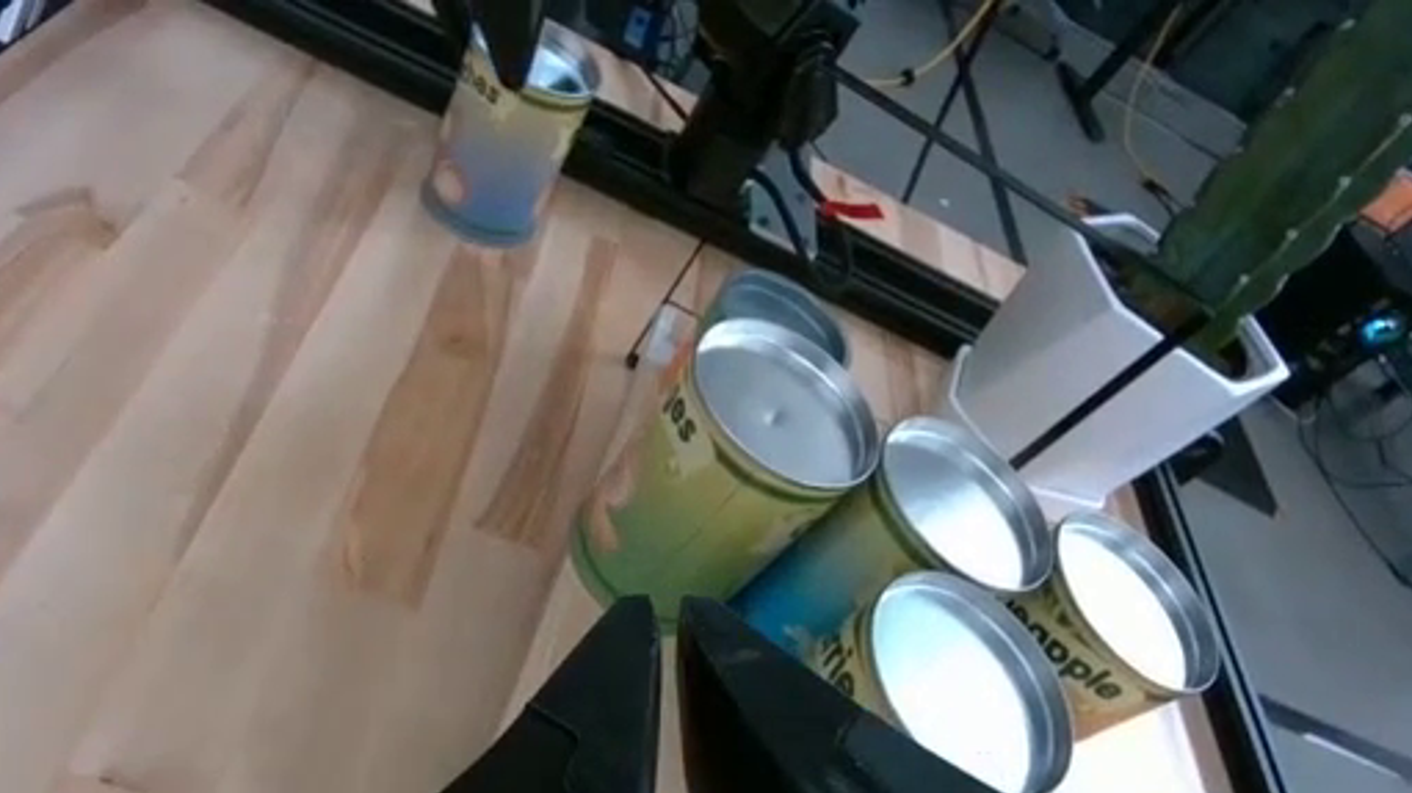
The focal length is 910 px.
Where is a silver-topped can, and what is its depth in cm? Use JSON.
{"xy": [509, 128], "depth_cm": 44.2}
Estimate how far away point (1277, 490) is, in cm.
266.8
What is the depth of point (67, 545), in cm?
30.7
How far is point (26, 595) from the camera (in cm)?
29.2
